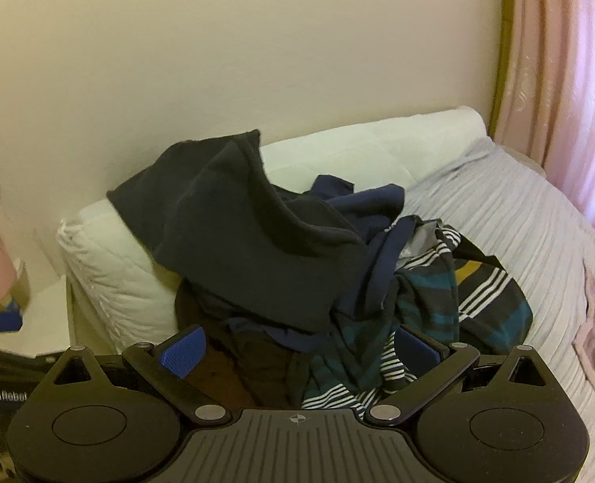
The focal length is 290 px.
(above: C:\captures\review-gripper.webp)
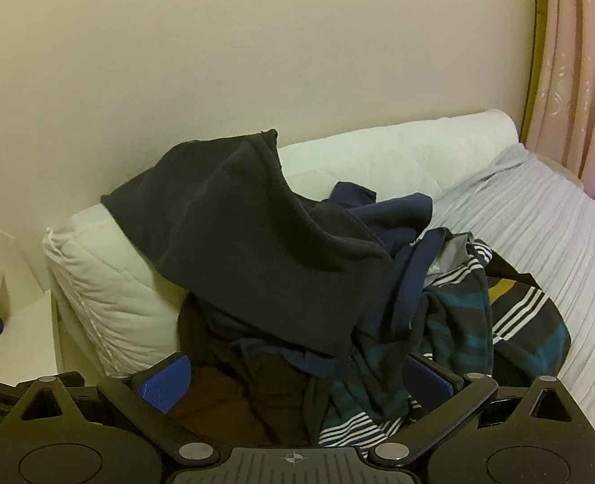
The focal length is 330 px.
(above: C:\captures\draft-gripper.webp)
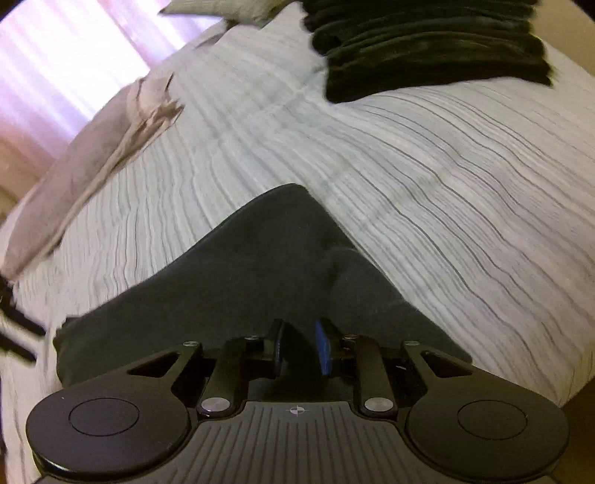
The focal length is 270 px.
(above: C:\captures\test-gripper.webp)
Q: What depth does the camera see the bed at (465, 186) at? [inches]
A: About 6.5 in from the camera.
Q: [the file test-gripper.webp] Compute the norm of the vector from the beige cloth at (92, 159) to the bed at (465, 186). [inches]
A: They're about 24.8 in apart.
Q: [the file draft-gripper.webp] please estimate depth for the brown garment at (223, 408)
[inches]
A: About 15.7 in.
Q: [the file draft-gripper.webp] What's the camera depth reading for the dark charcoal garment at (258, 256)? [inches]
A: Roughly 15.4 in from the viewpoint.
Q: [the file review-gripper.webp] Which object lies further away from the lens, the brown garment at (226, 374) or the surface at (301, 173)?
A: The surface at (301, 173) is the more distant one.
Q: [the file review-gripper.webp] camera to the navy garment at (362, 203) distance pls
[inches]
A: 18.7 in or so.
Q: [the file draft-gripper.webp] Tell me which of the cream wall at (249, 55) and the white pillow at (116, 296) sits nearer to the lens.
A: The white pillow, by the look of it.
